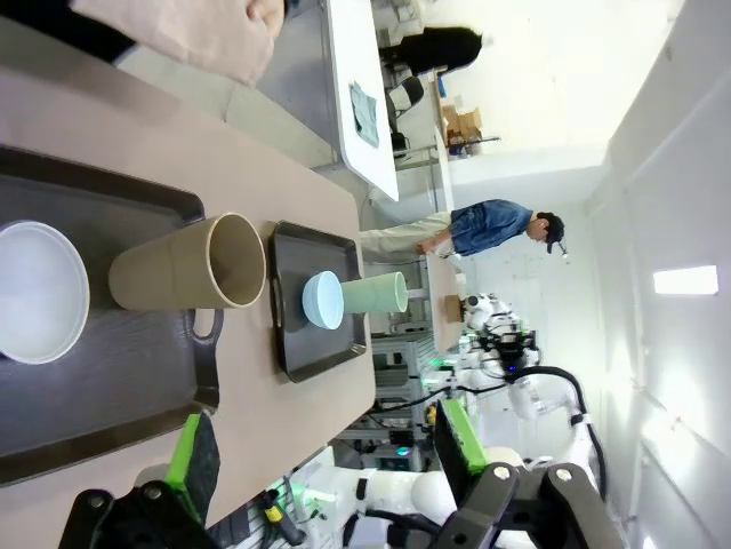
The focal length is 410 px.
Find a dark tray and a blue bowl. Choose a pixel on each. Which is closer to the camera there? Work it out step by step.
Dark tray: at (138, 372), depth ≈ 41.6 cm
Blue bowl: at (323, 292), depth ≈ 77.1 cm
Depths: 41.6 < 77.1
Closer to the camera: dark tray
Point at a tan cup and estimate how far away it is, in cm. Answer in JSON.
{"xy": [174, 283], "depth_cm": 34.4}
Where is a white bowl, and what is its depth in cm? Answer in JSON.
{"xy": [43, 283], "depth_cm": 30.2}
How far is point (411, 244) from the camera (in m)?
2.541
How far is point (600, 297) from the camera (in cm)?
470.8
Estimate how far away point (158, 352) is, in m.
0.450
